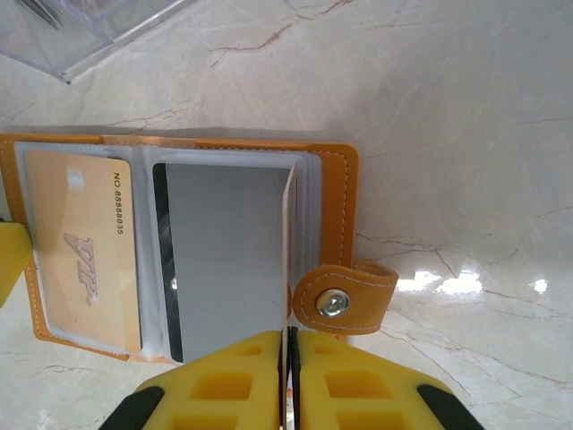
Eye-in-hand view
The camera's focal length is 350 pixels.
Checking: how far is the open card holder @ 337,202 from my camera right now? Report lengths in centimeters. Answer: 12.1 cm
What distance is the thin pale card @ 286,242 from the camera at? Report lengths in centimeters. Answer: 11.8 cm
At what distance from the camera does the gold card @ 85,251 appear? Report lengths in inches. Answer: 6.0 in
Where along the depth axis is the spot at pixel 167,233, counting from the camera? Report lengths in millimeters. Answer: 137 mm
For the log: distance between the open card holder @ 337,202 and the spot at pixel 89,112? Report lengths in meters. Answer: 0.108 m
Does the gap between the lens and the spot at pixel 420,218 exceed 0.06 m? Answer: yep
